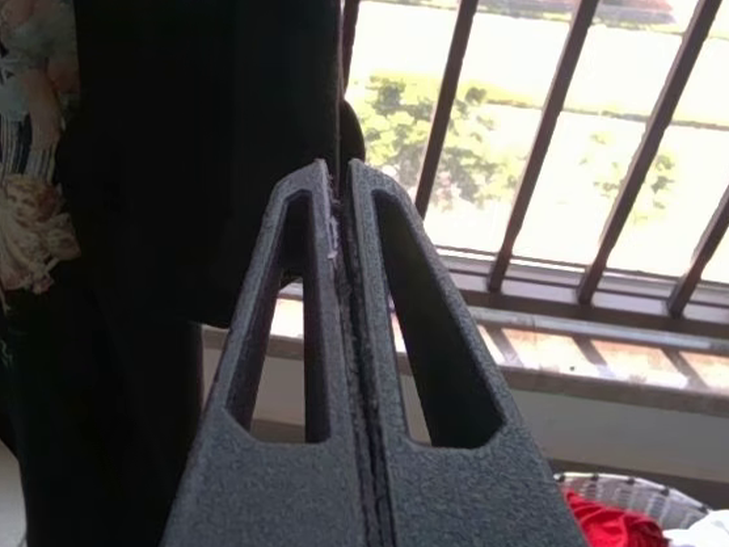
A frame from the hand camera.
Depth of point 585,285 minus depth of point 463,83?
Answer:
It's 164 millimeters farther away.
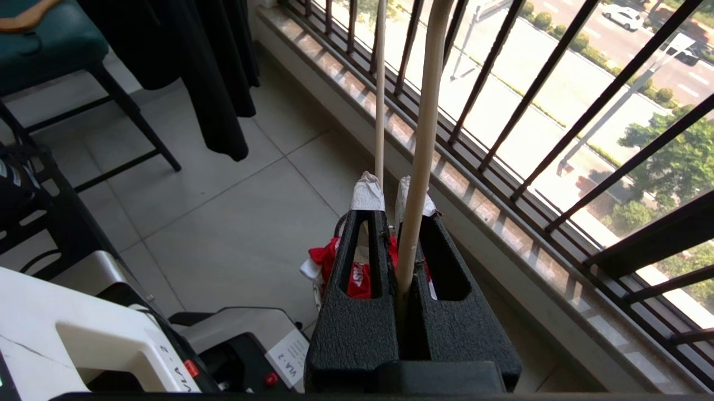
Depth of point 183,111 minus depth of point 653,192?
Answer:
It's 772 millimeters farther away.
